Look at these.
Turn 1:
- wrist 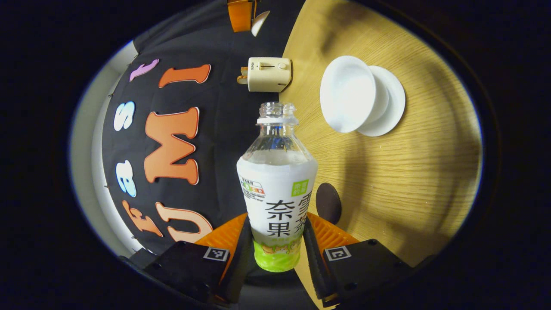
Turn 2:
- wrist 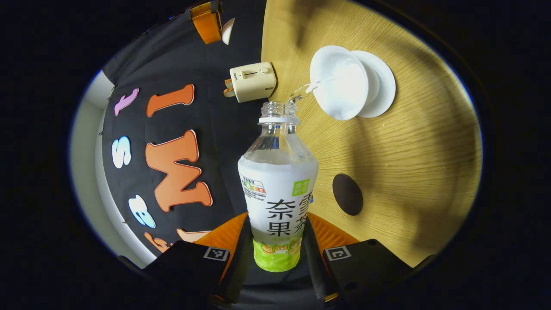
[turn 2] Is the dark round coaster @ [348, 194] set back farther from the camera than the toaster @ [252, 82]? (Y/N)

N

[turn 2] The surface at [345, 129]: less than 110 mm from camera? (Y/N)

N

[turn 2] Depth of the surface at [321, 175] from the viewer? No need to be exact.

Around 349 mm.

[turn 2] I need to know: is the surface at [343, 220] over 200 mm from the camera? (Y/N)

Y

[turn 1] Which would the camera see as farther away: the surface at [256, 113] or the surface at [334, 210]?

I think the surface at [256, 113].

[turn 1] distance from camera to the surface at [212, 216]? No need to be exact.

Around 494 mm.

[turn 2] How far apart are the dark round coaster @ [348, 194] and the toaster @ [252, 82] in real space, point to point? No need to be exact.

Estimated: 458 mm.

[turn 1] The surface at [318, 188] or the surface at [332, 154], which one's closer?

That would be the surface at [332, 154].

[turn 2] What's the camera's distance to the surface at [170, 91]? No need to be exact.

Around 459 mm.

